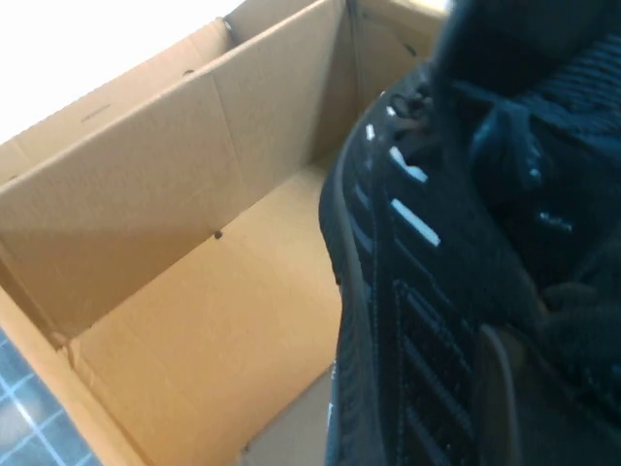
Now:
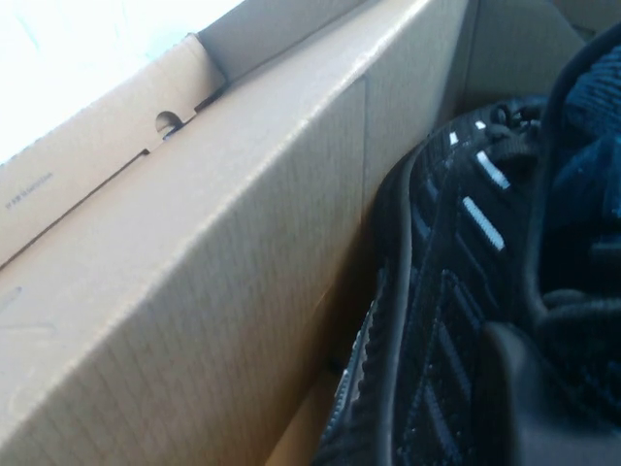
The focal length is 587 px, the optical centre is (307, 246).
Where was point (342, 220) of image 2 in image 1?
[207, 145]
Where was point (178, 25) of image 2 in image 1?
[209, 12]
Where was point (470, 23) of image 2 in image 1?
[342, 33]
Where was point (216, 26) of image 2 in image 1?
[232, 14]
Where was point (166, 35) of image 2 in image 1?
[200, 18]
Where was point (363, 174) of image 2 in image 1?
[224, 121]
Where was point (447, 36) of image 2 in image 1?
[310, 43]
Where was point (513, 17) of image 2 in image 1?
[371, 31]
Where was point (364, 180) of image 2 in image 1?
[227, 125]
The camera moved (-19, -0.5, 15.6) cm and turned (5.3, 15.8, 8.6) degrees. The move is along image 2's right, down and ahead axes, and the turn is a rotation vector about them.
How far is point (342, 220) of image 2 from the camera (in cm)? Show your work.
Match in image 1: (207, 145)
Lens distortion: small
Corrected for the turn = (207, 145) rotated by (-5.3, -15.8, -8.6) degrees = (19, 224)
Parallax in x = 19 − 342 = -323 px
Pixels from centre = 19 − 307 = -288 px
Depth = (focal length × move right − pixels from centre × move ahead) / parallax = (587 × (-19) − (-288) × 15.6) / (-323) = (-11153 − (-4492.8)) / (-323) = -6660.2 / (-323) = 20.6 cm
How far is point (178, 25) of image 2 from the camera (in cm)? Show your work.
Match in image 1: (209, 12)
Lens distortion: small
Corrected for the turn = (209, 12) rotated by (-5.3, -15.8, -8.6) degrees = (3, 84)
Parallax in x = 3 − 178 = -175 px
Pixels from centre = 3 − 307 = -304 px
Depth = (focal length × move right − pixels from centre × move ahead) / parallax = (587 × (-19) − (-304) × 15.6) / (-175) = (-11153 − (-4742.4)) / (-175) = -6410.6 / (-175) = 36.6 cm
